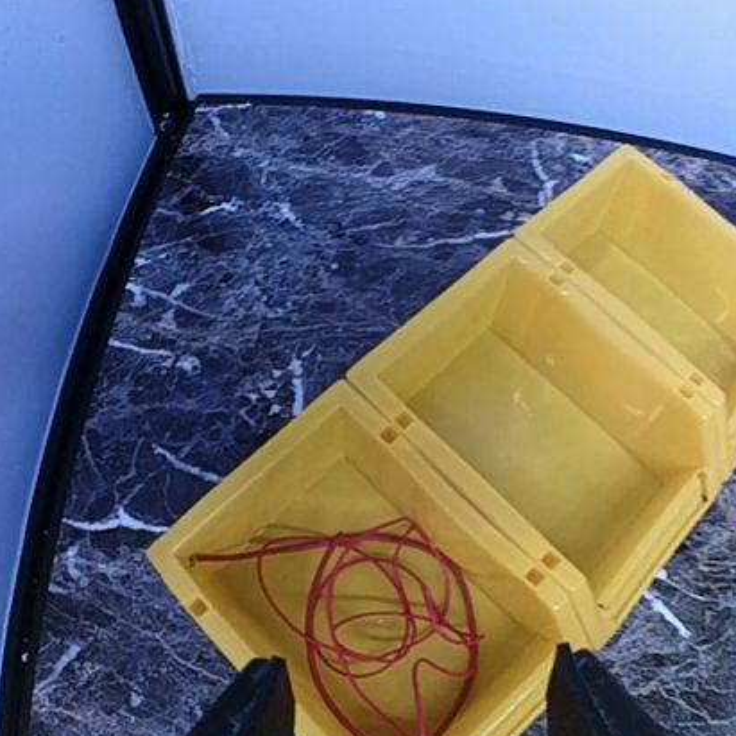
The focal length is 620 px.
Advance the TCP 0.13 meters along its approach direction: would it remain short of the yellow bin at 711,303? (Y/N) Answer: Y
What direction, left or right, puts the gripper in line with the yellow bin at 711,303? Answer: Should be right.
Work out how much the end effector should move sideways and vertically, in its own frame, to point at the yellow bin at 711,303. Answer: Go 0.201 meters to the right and 0.033 meters down.
